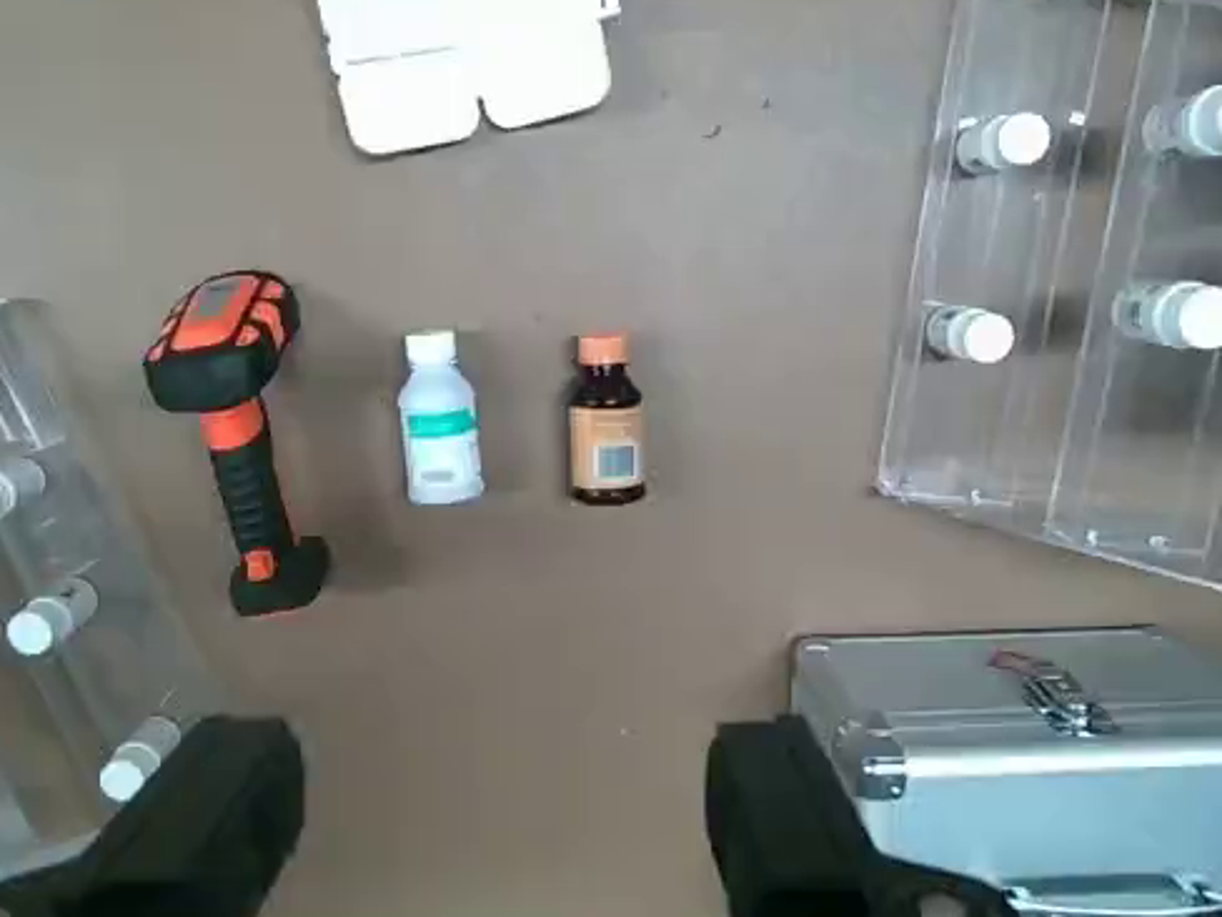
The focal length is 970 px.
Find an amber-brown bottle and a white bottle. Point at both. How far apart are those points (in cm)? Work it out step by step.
Amber-brown bottle: at (602, 407), depth: about 55.5 cm
White bottle: at (436, 399), depth: about 55.2 cm
Difference in the image plane: about 9.4 cm
Depth difference = 55.5 - 55.2 = 0.3 cm
Total distance = sqrt(difference in the image plane^2 + depth difference^2) = sqrt(9.4^2 + 0.3^2) = 9.4 cm
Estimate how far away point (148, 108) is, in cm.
55.7
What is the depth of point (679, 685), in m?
0.63
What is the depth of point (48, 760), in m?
0.64
